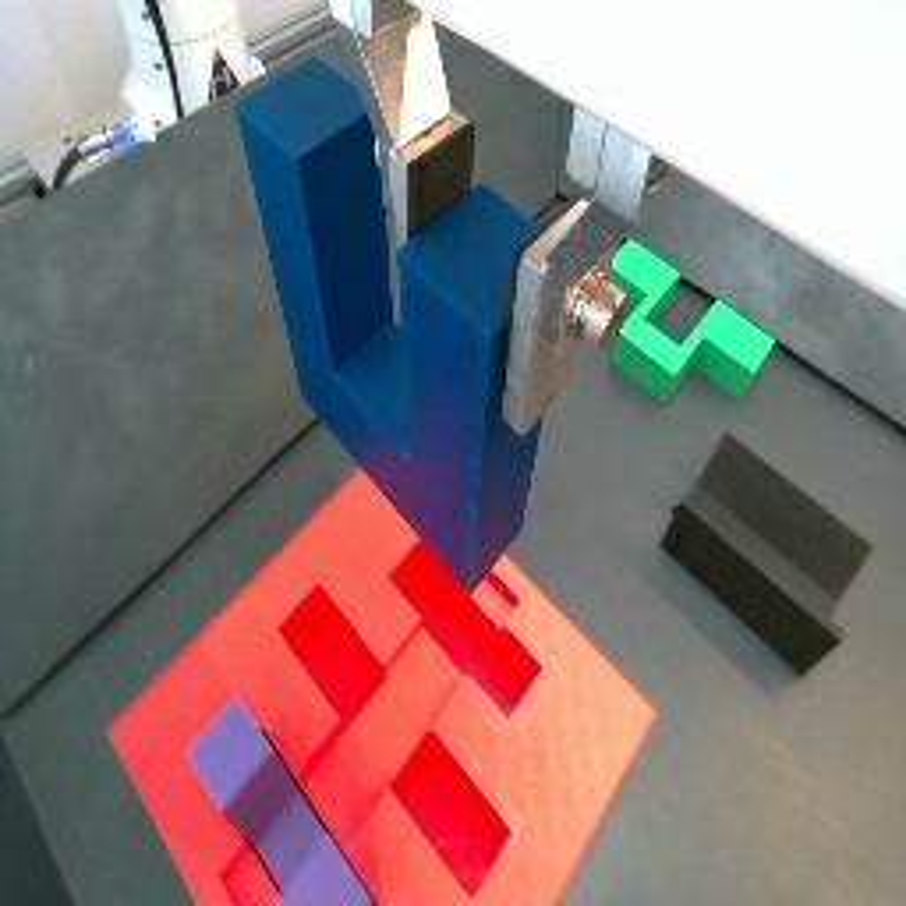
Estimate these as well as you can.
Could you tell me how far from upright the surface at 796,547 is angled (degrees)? 40
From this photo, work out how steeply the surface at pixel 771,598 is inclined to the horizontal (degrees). 90
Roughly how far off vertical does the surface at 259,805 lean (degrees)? 0
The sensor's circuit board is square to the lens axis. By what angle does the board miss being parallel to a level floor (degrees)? 38
